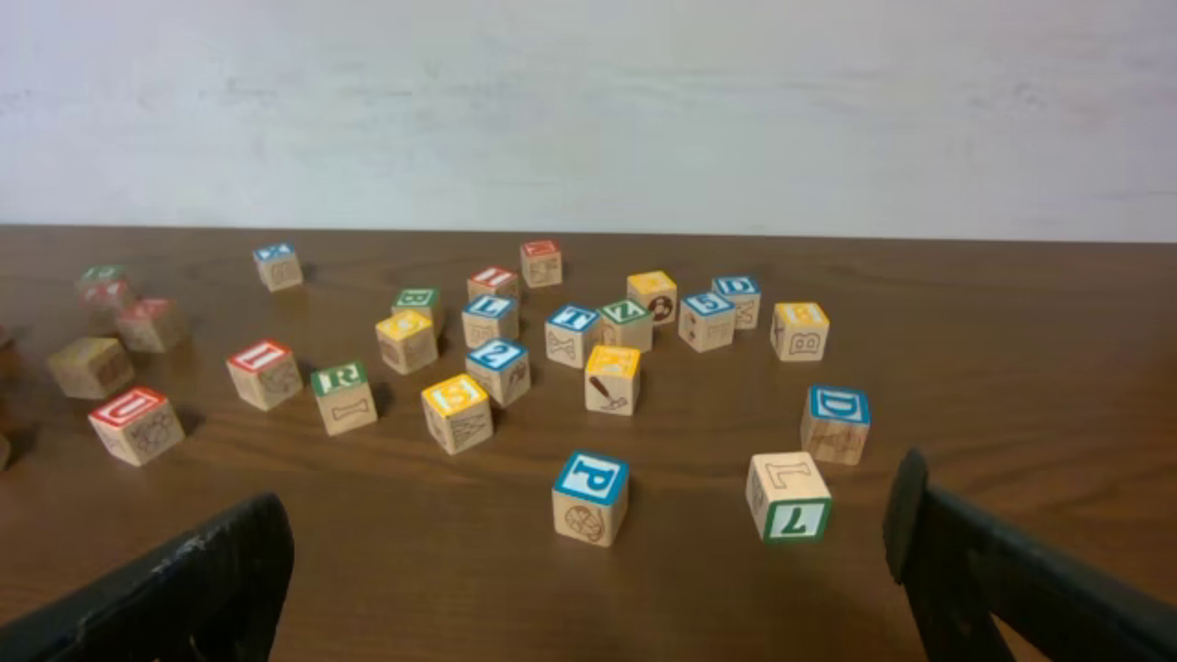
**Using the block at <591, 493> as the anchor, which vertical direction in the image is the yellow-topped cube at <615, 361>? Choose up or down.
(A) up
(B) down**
A

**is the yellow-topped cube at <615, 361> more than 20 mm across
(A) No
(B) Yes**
B

